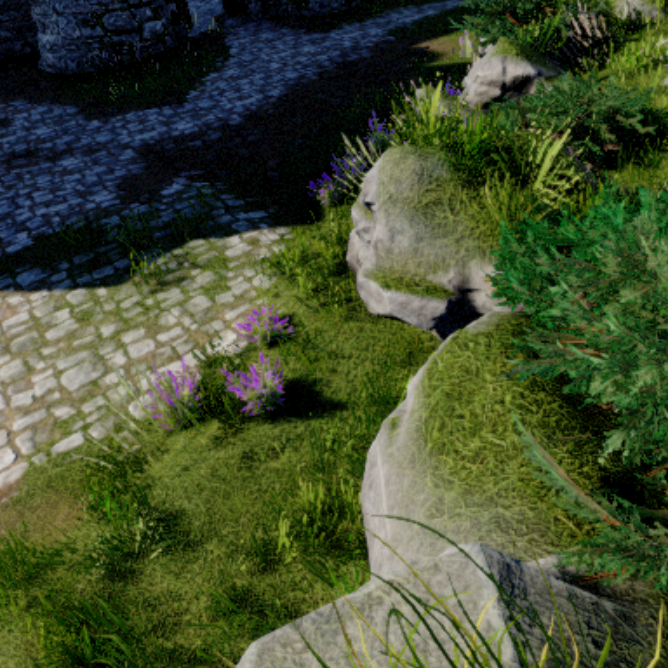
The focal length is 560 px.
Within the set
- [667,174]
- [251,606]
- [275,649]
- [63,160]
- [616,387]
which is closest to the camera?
[275,649]

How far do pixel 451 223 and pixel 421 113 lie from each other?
122 centimetres

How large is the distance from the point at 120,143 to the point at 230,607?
1190 centimetres

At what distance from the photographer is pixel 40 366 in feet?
24.9

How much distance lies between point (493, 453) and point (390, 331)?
11.0 feet

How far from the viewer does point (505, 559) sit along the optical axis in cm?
212

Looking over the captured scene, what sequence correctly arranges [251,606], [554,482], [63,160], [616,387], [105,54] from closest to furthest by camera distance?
[616,387]
[554,482]
[251,606]
[63,160]
[105,54]

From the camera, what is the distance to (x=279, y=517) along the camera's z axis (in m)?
4.82

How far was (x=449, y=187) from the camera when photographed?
213 inches

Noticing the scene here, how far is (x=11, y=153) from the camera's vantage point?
13.7 meters

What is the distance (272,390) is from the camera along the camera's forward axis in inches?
230

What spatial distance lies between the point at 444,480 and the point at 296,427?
2594 mm

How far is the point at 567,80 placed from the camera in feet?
21.8

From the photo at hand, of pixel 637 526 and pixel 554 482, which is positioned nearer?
pixel 637 526

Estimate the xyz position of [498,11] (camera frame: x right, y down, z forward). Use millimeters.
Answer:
(3224, -6330, 10201)

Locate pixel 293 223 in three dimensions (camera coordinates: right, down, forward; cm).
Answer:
(-71, -200, 985)

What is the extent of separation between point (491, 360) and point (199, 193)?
8.22 meters

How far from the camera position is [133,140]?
13.5 metres

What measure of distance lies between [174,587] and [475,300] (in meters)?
3.58

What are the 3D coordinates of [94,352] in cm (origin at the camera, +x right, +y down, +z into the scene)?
(-315, 20, 766)

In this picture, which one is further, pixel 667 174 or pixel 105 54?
pixel 105 54

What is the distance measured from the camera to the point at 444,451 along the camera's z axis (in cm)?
349

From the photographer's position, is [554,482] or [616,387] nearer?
[616,387]
